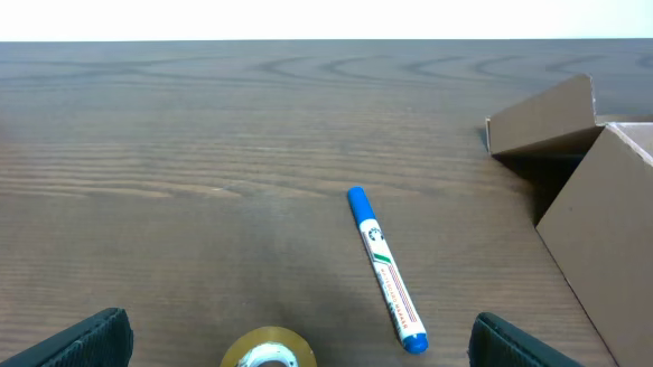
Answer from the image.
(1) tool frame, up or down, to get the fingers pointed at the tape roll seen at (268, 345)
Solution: down
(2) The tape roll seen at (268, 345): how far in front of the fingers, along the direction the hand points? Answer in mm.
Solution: 85 mm
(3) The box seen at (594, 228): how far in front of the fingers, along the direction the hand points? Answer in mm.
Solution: 134 mm
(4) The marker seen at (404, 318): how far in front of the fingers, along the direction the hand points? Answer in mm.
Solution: 103 mm
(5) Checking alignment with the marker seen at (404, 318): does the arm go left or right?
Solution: right
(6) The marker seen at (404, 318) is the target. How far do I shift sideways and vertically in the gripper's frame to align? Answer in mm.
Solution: 69 mm to the right, 95 mm down
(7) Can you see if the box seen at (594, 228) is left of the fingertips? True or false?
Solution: false
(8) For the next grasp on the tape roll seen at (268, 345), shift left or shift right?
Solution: left
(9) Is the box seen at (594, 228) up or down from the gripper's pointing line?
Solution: down
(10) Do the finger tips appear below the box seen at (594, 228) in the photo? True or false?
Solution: true
